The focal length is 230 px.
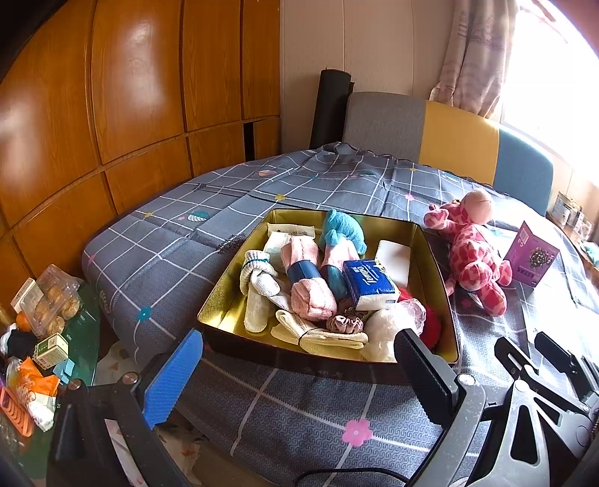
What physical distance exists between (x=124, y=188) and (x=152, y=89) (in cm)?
37.4

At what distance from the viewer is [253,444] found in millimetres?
173

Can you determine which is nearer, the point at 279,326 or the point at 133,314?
the point at 279,326

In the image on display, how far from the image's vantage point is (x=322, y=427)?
0.175m

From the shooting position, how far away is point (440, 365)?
7.1cm

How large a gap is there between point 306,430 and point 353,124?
3.713 ft

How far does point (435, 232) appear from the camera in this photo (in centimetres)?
43.3

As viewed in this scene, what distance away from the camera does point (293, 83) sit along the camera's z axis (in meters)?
1.108

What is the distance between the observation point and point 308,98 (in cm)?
113.9

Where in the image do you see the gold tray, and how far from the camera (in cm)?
(224, 299), 28.2 cm

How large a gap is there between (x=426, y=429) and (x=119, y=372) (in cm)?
57.0

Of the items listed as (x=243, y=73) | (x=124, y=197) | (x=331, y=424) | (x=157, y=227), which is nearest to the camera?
(x=331, y=424)

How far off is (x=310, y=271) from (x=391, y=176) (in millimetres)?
606

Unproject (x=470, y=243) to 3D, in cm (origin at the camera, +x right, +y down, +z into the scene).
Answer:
(25.9, -2.7, 27.3)

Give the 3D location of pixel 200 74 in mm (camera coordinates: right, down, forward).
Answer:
(-403, -774, 653)

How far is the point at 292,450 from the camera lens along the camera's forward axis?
16.3cm

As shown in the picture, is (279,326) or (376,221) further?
(376,221)

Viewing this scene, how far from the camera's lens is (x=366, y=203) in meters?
0.526
